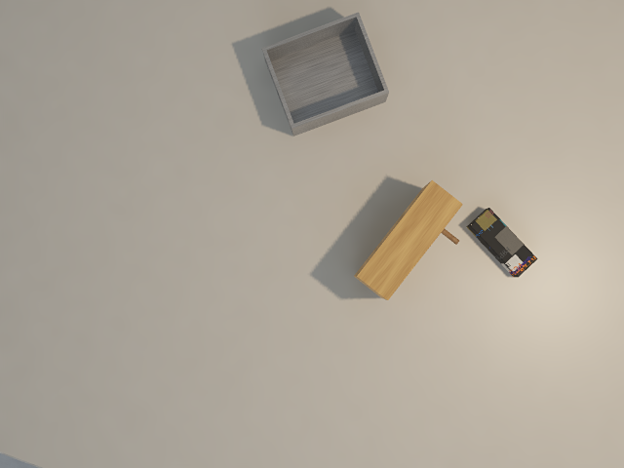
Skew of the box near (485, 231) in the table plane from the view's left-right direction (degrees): 47 degrees
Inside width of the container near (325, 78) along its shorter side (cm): 6.7 cm
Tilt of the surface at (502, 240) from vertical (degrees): 90 degrees
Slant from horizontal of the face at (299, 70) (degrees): 0 degrees
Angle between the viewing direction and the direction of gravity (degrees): 3 degrees
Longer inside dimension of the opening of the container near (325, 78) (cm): 8.1 cm
